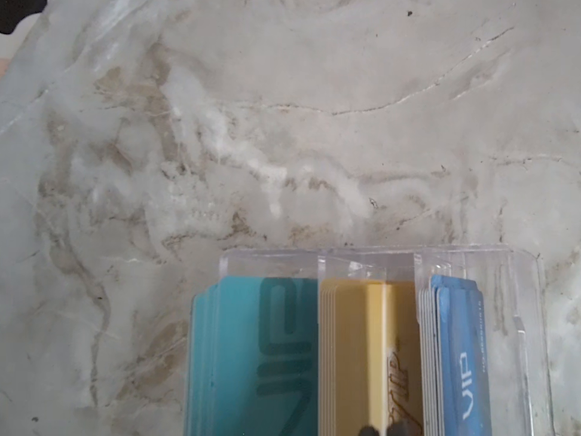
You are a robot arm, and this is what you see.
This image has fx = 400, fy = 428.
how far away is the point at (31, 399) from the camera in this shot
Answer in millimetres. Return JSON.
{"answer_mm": 243}
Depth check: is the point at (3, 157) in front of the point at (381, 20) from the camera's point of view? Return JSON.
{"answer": false}
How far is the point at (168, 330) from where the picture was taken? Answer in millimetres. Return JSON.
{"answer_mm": 222}
